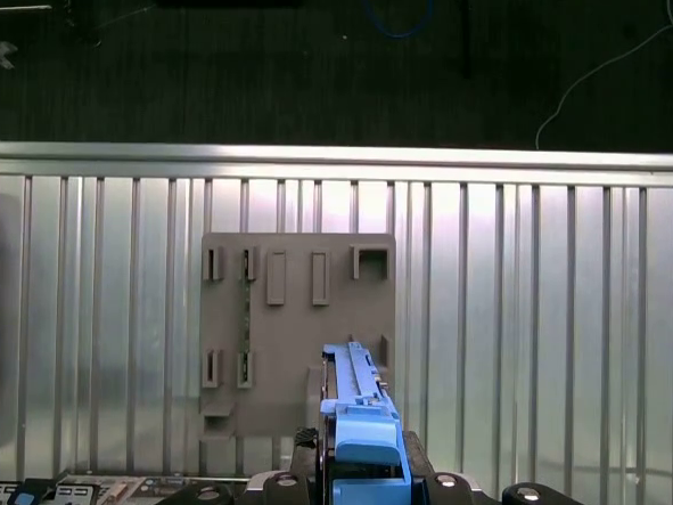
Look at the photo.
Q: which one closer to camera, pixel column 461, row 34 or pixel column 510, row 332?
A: pixel column 510, row 332
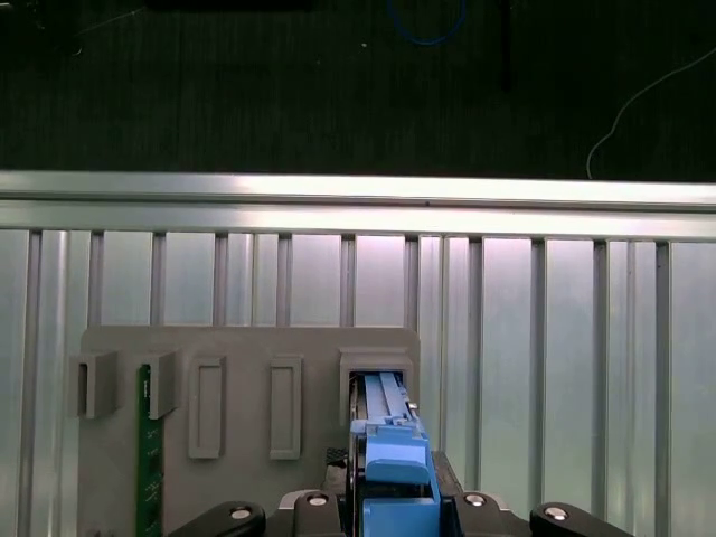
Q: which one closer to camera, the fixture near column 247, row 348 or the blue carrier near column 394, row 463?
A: the blue carrier
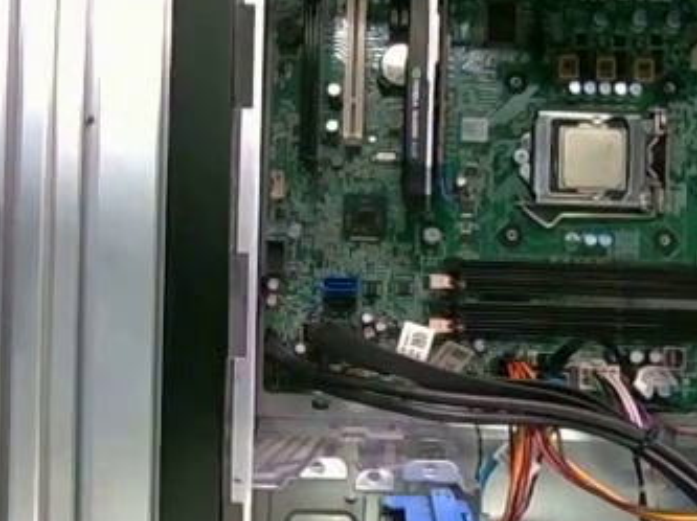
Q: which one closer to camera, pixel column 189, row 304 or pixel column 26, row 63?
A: pixel column 189, row 304
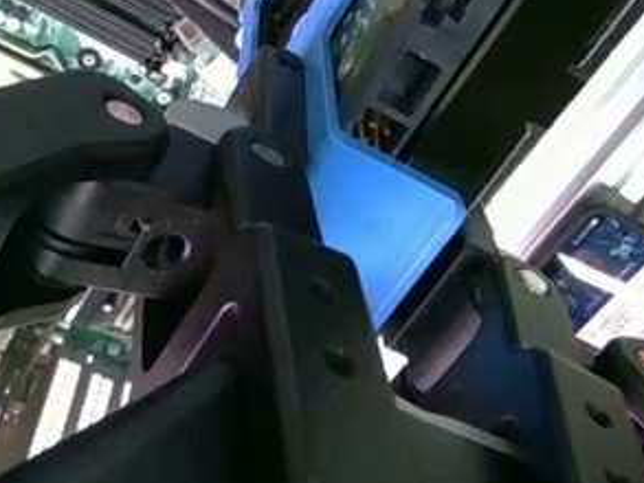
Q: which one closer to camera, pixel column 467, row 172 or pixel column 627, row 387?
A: pixel column 627, row 387
